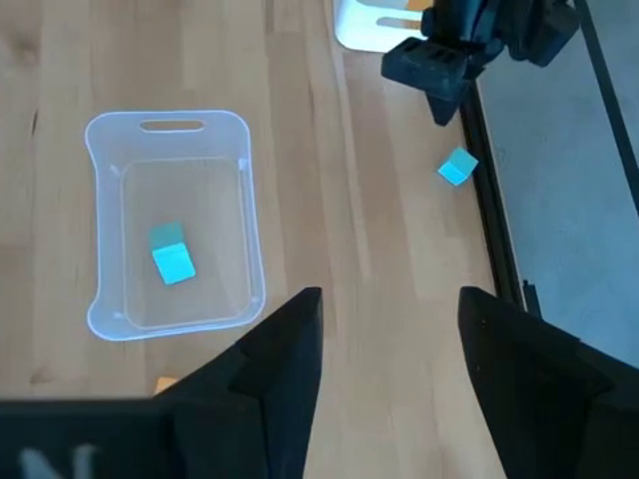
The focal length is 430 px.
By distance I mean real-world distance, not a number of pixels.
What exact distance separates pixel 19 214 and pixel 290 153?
0.896ft

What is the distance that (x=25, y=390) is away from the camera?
1.289 feet

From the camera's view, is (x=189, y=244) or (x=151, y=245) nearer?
(x=151, y=245)

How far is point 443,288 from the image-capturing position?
1.595ft

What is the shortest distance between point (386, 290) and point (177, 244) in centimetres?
22.3

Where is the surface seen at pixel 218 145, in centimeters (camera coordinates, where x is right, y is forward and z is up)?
(-10.3, 45.2, 9.7)

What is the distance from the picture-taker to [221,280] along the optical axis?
0.445 metres

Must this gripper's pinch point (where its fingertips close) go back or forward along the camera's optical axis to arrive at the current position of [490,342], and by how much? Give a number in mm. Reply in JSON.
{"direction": "back", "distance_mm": 25}

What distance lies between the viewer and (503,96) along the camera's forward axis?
1579mm

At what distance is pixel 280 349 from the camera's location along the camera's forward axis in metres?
0.073

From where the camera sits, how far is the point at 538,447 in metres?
0.068

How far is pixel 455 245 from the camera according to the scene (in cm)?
50.0

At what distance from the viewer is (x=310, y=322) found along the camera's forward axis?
0.089m

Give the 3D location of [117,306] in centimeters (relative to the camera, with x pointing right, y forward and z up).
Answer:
(-19.1, 41.9, -6.4)

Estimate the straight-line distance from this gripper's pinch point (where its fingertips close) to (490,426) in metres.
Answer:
0.036

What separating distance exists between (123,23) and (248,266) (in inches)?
12.17

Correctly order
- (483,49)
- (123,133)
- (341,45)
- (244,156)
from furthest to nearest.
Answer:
(341,45) → (244,156) → (123,133) → (483,49)

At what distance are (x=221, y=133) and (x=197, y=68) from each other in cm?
11.6

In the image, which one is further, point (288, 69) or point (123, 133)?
point (288, 69)

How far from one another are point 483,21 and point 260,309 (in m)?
0.323

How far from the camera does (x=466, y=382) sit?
467mm

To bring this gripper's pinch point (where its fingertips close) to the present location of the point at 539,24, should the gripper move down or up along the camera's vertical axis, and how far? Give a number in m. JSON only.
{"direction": "up", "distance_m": 0.179}

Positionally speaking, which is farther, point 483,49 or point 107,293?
point 107,293

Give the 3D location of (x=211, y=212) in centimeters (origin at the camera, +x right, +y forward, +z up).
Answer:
(-11.3, 45.8, 2.9)

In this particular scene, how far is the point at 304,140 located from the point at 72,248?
0.858 ft

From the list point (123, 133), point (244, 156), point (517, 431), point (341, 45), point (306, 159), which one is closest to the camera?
point (517, 431)

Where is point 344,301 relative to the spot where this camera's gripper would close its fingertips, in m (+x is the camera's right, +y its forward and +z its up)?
(0.010, 0.354, -0.049)
